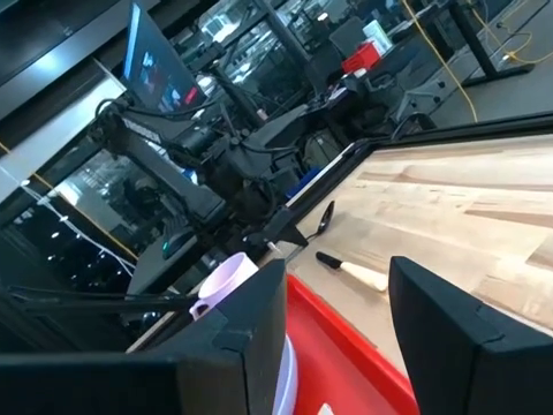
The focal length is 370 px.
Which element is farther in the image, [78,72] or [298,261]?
[78,72]

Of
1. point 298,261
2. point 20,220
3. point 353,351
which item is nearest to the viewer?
point 353,351

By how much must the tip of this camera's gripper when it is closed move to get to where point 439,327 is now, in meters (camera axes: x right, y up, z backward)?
(0.014, -0.005, 0.039)

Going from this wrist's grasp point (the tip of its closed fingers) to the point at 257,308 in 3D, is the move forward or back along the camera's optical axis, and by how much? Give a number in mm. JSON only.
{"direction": "back", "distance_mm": 35}

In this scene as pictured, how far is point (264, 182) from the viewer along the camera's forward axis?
0.603 metres

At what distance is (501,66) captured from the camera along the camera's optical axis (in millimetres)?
3018

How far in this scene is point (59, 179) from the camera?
3.463 meters

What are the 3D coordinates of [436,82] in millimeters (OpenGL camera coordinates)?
(1555, 1217, -3517)

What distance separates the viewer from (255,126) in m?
1.677

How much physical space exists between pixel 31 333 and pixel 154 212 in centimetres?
305.4

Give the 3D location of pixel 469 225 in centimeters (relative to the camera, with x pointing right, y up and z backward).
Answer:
(21.1, -1.9, -39.3)

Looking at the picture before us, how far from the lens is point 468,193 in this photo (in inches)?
17.44

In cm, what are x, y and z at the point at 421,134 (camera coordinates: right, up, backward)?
(26.6, 13.4, -66.6)

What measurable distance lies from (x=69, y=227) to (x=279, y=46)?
105.70 inches

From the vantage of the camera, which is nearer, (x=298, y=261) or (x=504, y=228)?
(x=504, y=228)

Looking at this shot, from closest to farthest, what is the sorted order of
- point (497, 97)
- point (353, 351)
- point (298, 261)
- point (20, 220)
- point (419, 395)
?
point (419, 395)
point (353, 351)
point (298, 261)
point (497, 97)
point (20, 220)

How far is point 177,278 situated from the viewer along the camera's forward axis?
3.643ft

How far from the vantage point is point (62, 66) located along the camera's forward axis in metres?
3.308

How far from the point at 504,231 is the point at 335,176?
0.488 m

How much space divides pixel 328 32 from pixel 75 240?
3.186 m

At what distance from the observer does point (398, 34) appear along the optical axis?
8.671 feet

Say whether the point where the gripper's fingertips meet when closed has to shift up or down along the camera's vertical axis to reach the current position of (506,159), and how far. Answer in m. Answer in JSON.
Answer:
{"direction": "up", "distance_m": 0.078}

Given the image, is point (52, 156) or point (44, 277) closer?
point (44, 277)

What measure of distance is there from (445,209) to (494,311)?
41.9cm

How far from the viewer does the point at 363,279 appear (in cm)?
44.2

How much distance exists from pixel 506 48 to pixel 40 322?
3910mm

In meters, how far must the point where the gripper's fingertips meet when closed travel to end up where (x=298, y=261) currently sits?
0.529
